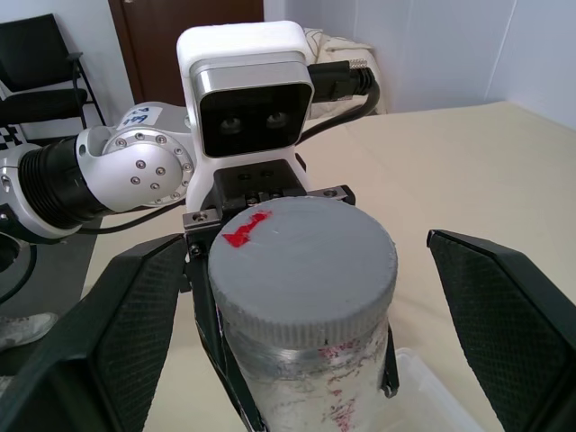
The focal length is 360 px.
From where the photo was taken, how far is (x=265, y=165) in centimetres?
16.5

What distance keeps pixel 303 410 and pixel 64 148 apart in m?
0.22

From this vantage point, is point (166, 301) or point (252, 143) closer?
point (166, 301)

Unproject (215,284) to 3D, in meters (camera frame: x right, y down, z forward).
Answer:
(-0.015, 0.016, 0.081)

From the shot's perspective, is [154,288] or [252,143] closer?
[154,288]

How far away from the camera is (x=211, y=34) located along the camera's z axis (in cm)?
12.6

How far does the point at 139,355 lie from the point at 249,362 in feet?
0.09

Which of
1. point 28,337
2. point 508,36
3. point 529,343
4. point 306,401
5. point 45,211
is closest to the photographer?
point 529,343

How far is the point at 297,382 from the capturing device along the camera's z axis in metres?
0.08

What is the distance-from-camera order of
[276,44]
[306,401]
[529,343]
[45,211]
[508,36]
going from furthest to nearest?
1. [508,36]
2. [45,211]
3. [276,44]
4. [306,401]
5. [529,343]

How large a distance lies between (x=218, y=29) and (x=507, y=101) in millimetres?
839

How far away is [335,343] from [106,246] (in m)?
0.38

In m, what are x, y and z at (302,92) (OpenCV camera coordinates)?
(0.008, -0.045, 0.133)

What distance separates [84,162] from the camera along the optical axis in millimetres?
218

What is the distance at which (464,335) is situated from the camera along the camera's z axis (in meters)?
0.08

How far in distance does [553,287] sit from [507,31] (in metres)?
0.88

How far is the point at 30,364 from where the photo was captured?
0.180 feet

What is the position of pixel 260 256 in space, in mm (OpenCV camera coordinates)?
(-5, 10, 84)

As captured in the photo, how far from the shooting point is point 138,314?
69 mm

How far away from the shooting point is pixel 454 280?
8.8 centimetres

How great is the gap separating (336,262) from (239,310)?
0.96 inches

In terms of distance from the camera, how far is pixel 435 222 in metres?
0.42

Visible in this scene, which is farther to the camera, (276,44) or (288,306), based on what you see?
(276,44)
